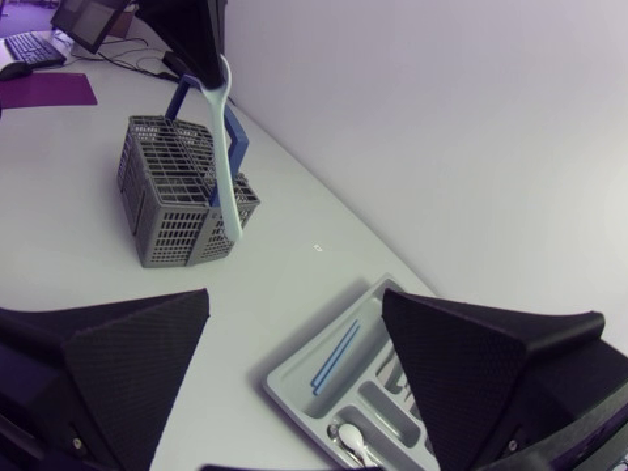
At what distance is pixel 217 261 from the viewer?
0.444 meters

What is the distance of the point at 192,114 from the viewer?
30.62 inches

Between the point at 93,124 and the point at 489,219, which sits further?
the point at 489,219

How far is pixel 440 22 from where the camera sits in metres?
0.592

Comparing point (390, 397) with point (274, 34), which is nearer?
point (390, 397)

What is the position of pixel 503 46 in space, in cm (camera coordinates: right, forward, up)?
(48.7, 52.3, 46.5)

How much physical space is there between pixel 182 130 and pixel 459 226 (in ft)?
2.200

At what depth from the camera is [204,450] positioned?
0.756ft

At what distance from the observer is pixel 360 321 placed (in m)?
0.520

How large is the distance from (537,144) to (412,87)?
14.15 inches

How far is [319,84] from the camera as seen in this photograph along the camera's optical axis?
83.0cm

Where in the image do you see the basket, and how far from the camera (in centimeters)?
(161, 223), 31.1 centimeters

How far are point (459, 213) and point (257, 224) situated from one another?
50.4 centimetres

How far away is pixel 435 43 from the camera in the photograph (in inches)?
24.40

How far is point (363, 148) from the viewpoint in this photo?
2.645 ft

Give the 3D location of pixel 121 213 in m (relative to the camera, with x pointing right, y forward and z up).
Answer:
(-0.295, 0.387, 0.030)

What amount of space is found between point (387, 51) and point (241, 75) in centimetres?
57.4

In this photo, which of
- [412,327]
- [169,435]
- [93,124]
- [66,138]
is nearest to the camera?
[412,327]
